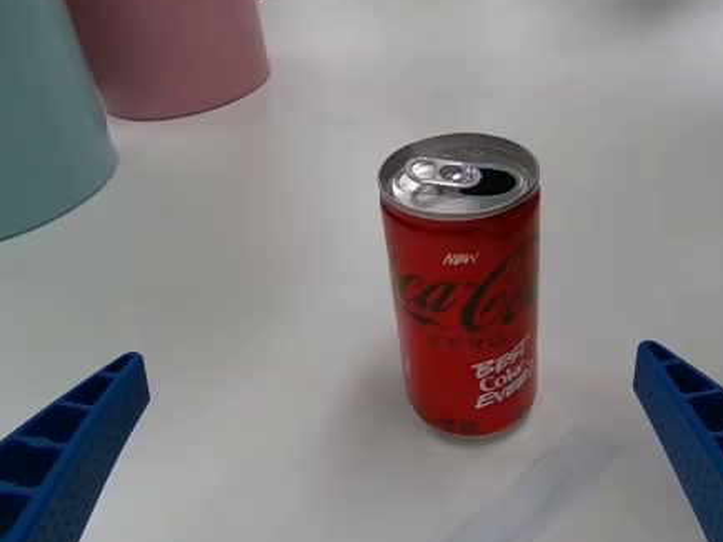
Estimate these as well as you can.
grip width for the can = 4.9 cm
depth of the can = 20.6 cm
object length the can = 11.1 cm
